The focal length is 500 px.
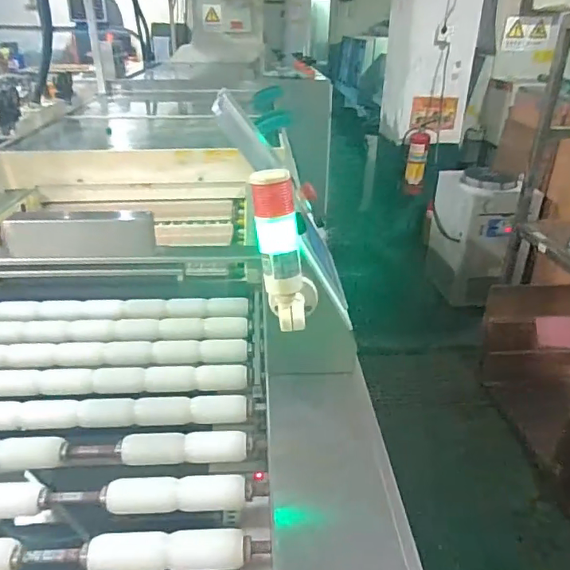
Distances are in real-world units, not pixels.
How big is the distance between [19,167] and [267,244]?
4.187 feet

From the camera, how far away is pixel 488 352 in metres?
2.014

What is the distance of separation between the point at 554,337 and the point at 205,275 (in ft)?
4.826

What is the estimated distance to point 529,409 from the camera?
183.2cm

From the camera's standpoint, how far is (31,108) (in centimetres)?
183.6

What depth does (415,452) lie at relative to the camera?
2.214 metres

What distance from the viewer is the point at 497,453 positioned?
191.7 centimetres

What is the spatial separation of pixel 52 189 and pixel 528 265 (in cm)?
223.1

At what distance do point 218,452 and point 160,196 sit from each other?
1.091 metres

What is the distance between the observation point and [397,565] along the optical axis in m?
0.512

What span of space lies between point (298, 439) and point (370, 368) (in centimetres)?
194.0

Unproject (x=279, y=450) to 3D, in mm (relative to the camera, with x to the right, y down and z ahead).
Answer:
(-8, 217, 652)

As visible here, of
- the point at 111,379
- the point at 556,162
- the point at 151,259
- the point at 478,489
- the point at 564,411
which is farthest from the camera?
the point at 556,162

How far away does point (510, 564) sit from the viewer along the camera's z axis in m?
1.639

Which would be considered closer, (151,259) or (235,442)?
(235,442)

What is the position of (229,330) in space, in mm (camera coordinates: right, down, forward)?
(-113, 93, 1011)

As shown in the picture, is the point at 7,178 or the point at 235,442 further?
the point at 7,178

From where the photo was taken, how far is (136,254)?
1074mm

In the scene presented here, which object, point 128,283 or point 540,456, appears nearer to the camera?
point 128,283

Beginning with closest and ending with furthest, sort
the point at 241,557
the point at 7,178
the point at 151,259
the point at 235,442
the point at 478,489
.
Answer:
the point at 241,557, the point at 235,442, the point at 151,259, the point at 7,178, the point at 478,489

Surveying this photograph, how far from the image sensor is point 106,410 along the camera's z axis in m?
0.789

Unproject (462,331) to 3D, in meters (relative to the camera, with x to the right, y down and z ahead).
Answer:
(0.924, 0.243, 2.602)

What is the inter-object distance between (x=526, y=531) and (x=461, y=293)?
1.166 metres
